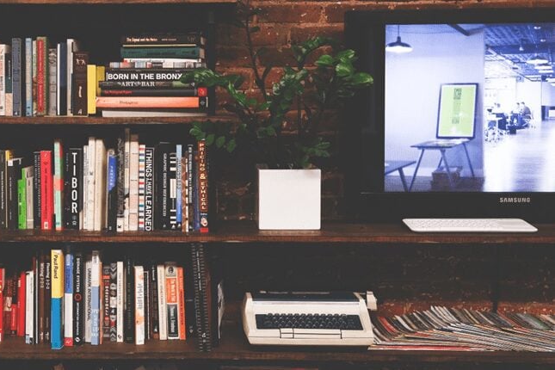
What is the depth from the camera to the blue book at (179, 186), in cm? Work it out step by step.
Opposite edges: (179, 144), (178, 229)
Physical size across the view ~ 26.3 cm
Size in the image = sqrt((179 - 178)**2 + (229 - 144)**2) = 85 px
Focal length ~ 700 px
Distance from the camera = focal length * physical size / size in the image = 700 * 26.3 / 85 = 216.6 cm
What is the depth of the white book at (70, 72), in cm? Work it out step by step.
Opposite edges: (71, 38), (72, 115)
Physical size across the view ~ 23.7 cm
Size in the image = sqrt((72 - 71)**2 + (115 - 38)**2) = 77 px
Distance from the camera = focal length * physical size / size in the image = 700 * 23.7 / 77 = 215.5 cm
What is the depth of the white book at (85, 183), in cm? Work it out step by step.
Opposite edges: (87, 145), (84, 230)
Physical size across the view ~ 26.2 cm
Size in the image = sqrt((87 - 84)**2 + (230 - 145)**2) = 85 px
Distance from the camera = focal length * physical size / size in the image = 700 * 26.2 / 85 = 215.8 cm
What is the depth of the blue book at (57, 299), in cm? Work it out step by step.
Opposite edges: (57, 249), (55, 349)
Physical size across the view ~ 30.8 cm
Size in the image = sqrt((57 - 55)**2 + (349 - 249)**2) = 100 px
Distance from the camera = focal length * physical size / size in the image = 700 * 30.8 / 100 = 215.6 cm
